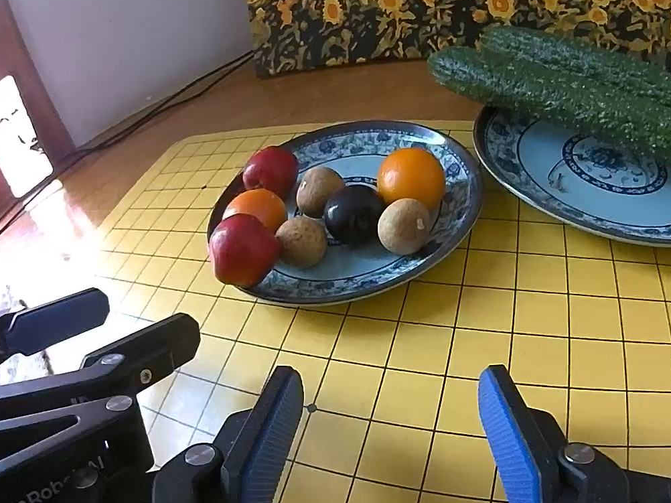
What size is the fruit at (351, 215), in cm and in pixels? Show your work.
True size ≈ 3.0 cm
Endpoints: (342, 244), (363, 184)
Apparent size = √((363 - 342)² + (244 - 184)²) = 64 px
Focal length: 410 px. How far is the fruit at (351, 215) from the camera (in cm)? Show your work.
Distance from the camera = focal length · true size / apparent size = 410 · 3.0 / 64 = 19.2 cm
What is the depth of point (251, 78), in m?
0.436
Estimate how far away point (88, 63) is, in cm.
38.3
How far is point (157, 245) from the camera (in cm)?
23.6
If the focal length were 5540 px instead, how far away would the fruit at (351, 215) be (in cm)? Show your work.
Distance from the camera = focal length · true size / apparent size = 5540 · 3.0 / 64 = 259.7 cm
